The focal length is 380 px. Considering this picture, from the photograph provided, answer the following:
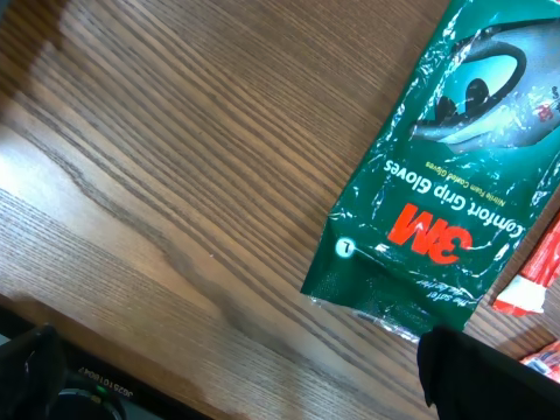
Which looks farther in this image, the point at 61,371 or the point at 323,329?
the point at 323,329

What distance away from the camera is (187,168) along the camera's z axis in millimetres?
256

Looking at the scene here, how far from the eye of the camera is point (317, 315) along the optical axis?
0.301 metres

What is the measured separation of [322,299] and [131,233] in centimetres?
14.4

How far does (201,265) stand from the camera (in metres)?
0.278

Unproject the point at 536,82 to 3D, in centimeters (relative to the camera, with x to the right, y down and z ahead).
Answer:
(15.9, -8.0, 24.9)

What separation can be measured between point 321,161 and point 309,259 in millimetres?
74

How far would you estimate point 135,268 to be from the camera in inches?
10.74

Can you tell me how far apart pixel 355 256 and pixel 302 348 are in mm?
94

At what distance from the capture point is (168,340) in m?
0.293

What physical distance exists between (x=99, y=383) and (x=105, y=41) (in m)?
0.235

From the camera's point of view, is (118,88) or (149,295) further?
(149,295)

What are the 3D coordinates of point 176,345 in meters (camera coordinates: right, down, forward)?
(-0.082, 0.109, 0.295)

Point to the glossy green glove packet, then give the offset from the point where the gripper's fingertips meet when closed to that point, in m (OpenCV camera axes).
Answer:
[480, 139], offset (0.139, -0.080, 0.163)

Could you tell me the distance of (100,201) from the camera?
256 mm

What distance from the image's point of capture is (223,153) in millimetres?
256

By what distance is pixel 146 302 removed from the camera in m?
0.282
